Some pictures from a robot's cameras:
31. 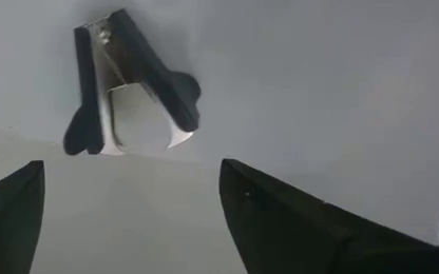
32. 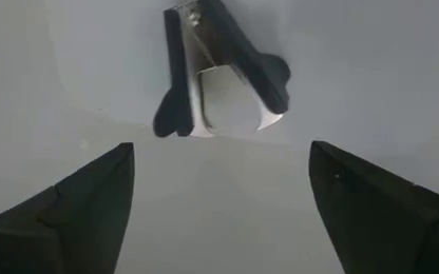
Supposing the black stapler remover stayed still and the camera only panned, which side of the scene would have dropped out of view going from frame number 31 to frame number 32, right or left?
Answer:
Right
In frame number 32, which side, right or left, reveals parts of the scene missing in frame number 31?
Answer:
Left
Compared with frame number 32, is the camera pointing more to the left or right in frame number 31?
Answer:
Right
